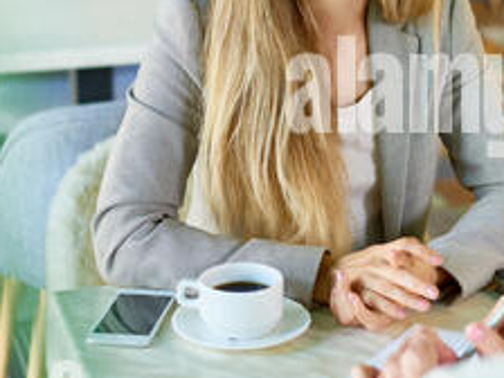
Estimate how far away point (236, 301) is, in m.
1.284
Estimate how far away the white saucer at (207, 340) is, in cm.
130.3
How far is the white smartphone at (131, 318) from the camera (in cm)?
132.3
